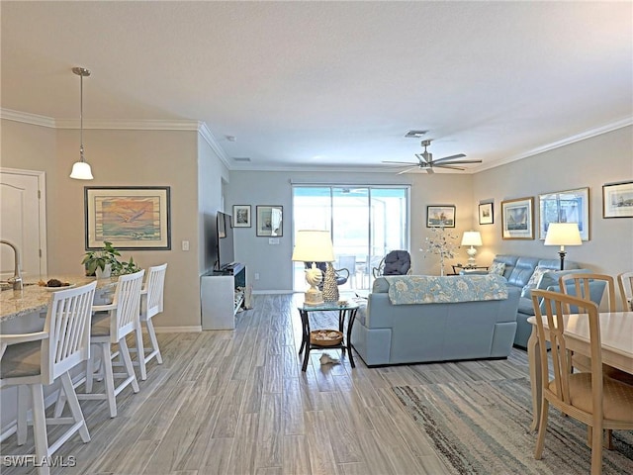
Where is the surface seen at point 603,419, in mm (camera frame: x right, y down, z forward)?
(1346, 850, 1700)

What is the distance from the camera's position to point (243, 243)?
7.49 metres

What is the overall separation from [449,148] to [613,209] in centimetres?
237

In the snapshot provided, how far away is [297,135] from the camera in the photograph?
5.07m

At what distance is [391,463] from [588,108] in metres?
4.19

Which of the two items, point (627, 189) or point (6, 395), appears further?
point (627, 189)

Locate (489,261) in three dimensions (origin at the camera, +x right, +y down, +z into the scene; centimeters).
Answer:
(350, 49, 737)

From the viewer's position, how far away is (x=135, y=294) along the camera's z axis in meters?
2.83

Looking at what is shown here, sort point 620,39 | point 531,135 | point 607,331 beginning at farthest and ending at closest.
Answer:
point 531,135 > point 620,39 > point 607,331

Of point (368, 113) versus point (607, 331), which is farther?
point (368, 113)

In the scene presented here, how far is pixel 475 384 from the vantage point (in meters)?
3.02

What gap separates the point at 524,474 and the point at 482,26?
2650 millimetres

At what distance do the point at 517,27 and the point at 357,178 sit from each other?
17.6 ft

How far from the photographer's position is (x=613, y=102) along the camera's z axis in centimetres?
380

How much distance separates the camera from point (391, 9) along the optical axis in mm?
2182

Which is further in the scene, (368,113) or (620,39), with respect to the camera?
(368,113)

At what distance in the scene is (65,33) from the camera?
2455 mm

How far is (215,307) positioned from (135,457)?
2.67 meters

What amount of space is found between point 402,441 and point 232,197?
19.8 feet

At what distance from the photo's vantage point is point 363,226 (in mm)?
7828

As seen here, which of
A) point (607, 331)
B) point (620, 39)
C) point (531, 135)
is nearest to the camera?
point (607, 331)

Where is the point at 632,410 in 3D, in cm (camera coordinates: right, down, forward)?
(150, 82, 172)

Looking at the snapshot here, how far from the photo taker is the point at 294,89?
341 cm
